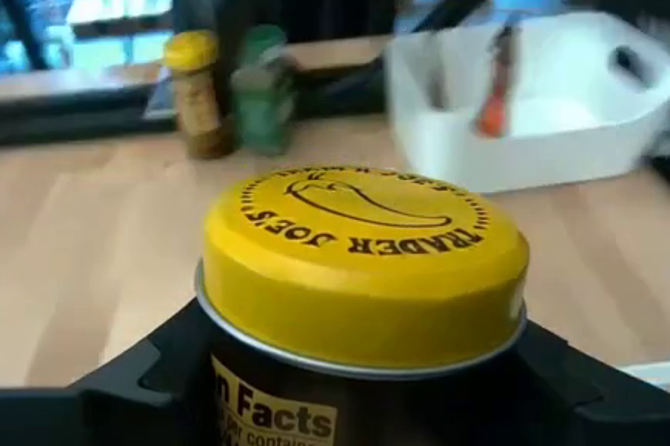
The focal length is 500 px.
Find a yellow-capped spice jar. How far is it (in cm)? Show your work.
Pixel: (190, 54)
Endpoints: (187, 33), (207, 157)
Span in pixels = √((207 - 187)² + (157 - 33)²) = 126 px
Physical span ≈ 11.0 cm
Distance = focal length · physical span / span in pixels = 500 · 11.0 / 126 = 43.7 cm
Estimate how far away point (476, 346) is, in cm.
6.4
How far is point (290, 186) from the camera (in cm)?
8.7
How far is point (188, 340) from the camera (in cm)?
7.5
